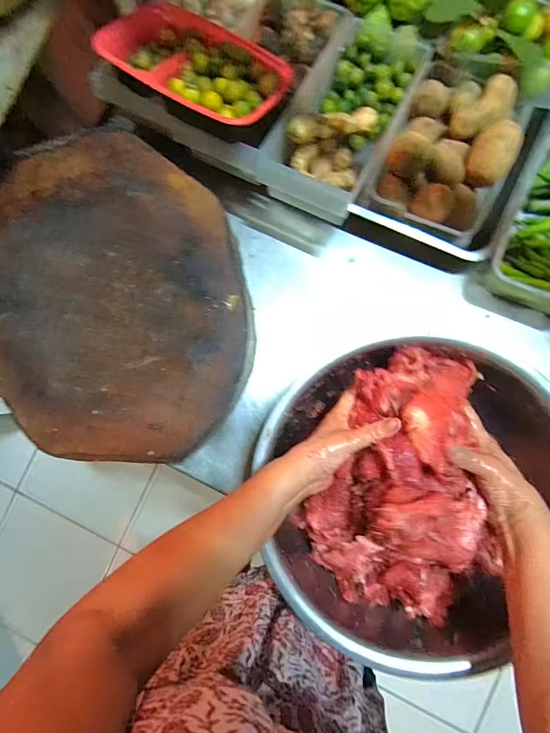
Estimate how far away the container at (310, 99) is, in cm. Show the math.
Edges: (360, 21), (268, 194)
Physical size: about 27.4 cm
Apparent size = sqrt((360 - 268)^2 + (194 - 21)^2) = 196 px
Focal length: about 380 px
Distance = focal length * physical size / apparent size = 380 * 27.4 / 196 = 53.1 cm
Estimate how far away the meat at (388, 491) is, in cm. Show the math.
Edges: (413, 345), (413, 618)
Physical size: about 30.3 cm
Apparent size = 618 - 345 = 273 px
Distance = focal length * physical size / apparent size = 380 * 30.3 / 273 = 42.2 cm
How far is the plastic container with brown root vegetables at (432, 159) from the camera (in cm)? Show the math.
Edges: (501, 72), (429, 246)
Physical size: about 26.2 cm
Apparent size = sqrt((501 - 429)^2 + (246 - 72)^2) = 188 px
Distance = focal length * physical size / apparent size = 380 * 26.2 / 188 = 53.0 cm
